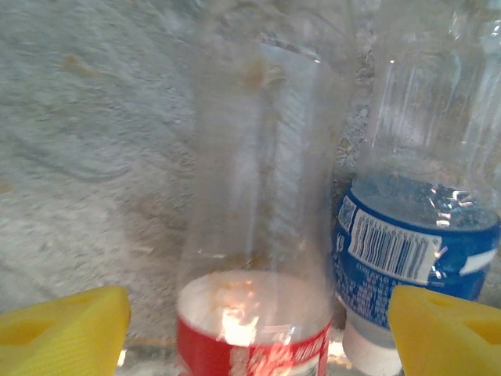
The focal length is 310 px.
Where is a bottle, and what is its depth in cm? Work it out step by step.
Location: (274, 74)
Endpoints: (194, 182), (330, 192)
Span in the image = √((330 - 194)² + (192 - 182)²) = 136 px
Actual span ≈ 6.9 cm
Distance from the camera = focal length · actual span / span in the image = 310 · 6.9 / 136 = 15.7 cm
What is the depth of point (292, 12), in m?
0.146
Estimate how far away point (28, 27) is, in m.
0.128
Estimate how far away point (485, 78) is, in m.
0.169
